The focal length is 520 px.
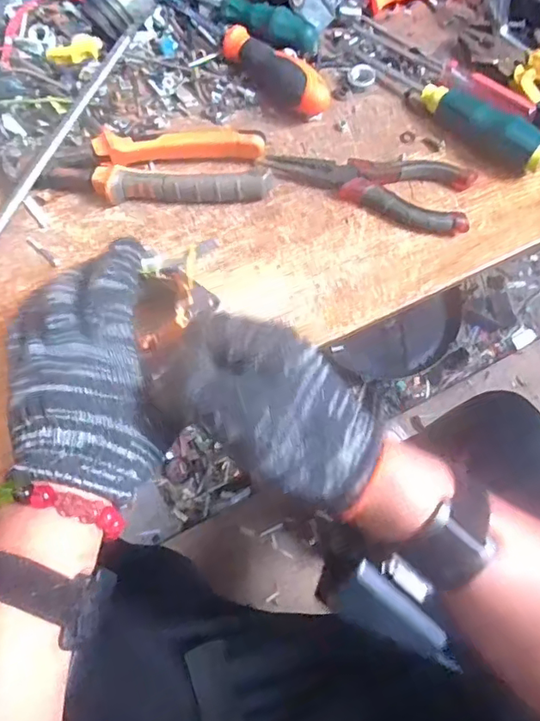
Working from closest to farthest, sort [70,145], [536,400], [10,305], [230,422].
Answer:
[230,422], [10,305], [70,145], [536,400]

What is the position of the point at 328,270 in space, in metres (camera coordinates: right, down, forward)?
(0.043, -0.066, 0.380)

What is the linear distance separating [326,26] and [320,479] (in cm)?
39.8

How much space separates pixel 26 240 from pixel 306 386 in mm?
263

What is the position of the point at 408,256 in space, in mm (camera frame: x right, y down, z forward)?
(101, -76, 382)

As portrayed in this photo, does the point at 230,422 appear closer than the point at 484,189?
Yes

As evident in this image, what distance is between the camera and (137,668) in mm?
419

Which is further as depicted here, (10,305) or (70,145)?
(70,145)

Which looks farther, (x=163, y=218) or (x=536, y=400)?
(x=536, y=400)

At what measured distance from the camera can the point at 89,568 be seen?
279 mm

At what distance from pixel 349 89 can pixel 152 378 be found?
0.977 ft

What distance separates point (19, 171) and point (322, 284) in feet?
0.796

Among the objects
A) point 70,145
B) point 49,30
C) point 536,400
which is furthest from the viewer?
point 536,400

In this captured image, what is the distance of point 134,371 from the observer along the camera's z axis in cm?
29.6

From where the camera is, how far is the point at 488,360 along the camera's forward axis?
3.710 feet

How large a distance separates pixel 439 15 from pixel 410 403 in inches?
30.57

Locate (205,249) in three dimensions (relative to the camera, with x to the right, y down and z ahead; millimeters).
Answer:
(-48, -82, 386)

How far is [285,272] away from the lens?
379mm

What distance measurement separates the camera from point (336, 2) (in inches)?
17.71

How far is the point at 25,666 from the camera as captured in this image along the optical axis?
0.241 metres

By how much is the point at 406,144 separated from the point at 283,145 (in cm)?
9.8

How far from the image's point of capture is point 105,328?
291mm

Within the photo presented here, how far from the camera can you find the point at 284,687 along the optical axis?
395 mm
